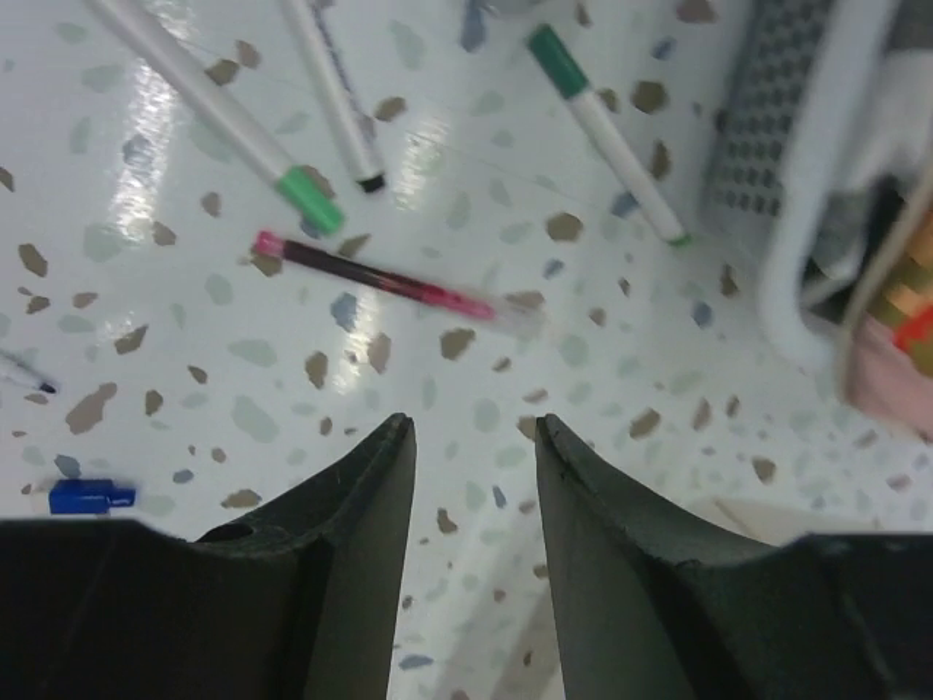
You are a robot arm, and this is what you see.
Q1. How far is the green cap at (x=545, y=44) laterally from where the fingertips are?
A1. right by 3.0 cm

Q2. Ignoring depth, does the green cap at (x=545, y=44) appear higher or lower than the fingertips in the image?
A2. higher

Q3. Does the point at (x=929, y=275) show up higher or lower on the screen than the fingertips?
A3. higher

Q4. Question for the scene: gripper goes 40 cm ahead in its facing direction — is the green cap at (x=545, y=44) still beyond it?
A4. no

